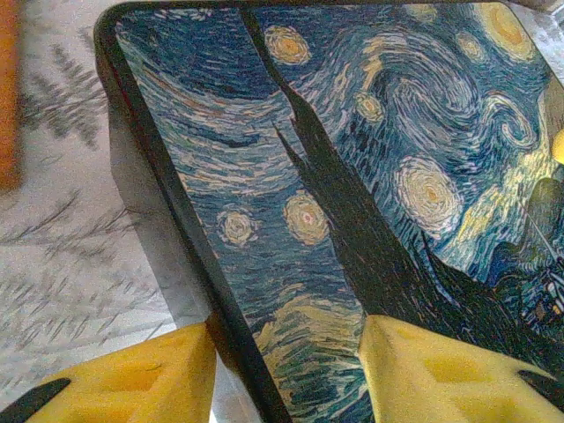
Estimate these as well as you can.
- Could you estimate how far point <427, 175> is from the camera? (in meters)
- Its depth is about 0.128 m.
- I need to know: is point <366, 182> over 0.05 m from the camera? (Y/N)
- Y
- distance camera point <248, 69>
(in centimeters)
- 10.8 cm, roughly.
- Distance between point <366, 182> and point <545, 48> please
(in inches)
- Roughly 19.4 in.
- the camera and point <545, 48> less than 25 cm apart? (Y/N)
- N
